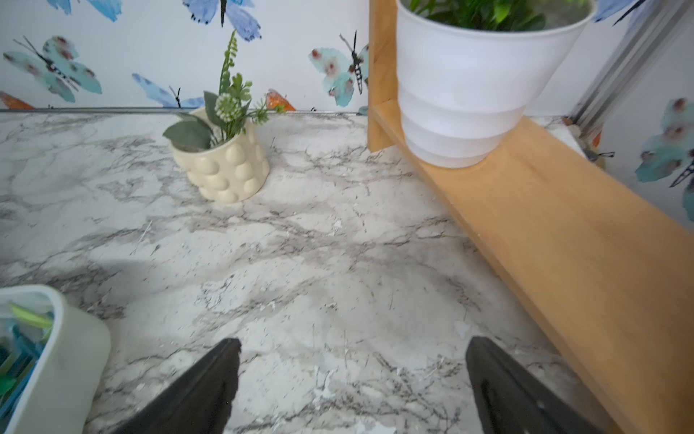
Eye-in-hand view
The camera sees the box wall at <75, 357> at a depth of 0.187 meters.
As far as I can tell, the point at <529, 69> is 0.152 meters from the camera.
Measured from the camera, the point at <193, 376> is 0.073 meters away.
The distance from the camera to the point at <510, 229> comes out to 0.201 meters.
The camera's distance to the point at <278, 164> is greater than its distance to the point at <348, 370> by 0.148 meters.
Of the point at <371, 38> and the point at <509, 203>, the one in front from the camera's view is the point at <509, 203>.
